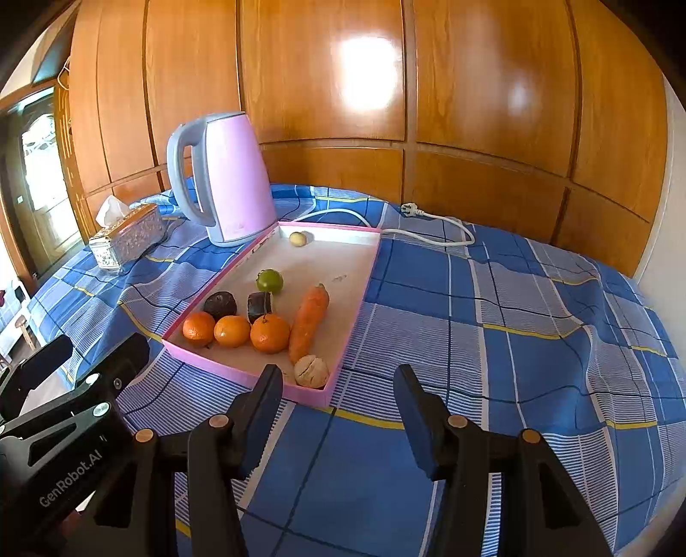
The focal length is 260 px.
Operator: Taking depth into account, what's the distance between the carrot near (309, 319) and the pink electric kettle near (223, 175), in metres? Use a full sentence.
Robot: In the real scene, the carrot near (309, 319) and the pink electric kettle near (223, 175) are separated by 0.293m, point to point.
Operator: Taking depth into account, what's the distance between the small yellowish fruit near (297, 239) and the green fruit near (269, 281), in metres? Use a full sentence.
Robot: In the real scene, the small yellowish fruit near (297, 239) and the green fruit near (269, 281) are separated by 0.128m, point to point.
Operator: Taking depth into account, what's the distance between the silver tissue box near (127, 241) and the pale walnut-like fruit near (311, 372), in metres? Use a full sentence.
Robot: In the real scene, the silver tissue box near (127, 241) and the pale walnut-like fruit near (311, 372) are separated by 0.496m, point to point.
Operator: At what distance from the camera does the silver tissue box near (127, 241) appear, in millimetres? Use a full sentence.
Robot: The depth of the silver tissue box near (127, 241) is 412mm.
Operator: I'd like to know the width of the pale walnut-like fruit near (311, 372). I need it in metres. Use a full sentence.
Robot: Width-wise, the pale walnut-like fruit near (311, 372) comes in at 0.029m.
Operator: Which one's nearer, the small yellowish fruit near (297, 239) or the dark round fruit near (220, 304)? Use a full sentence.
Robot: Between the small yellowish fruit near (297, 239) and the dark round fruit near (220, 304), the lens is nearest to the dark round fruit.
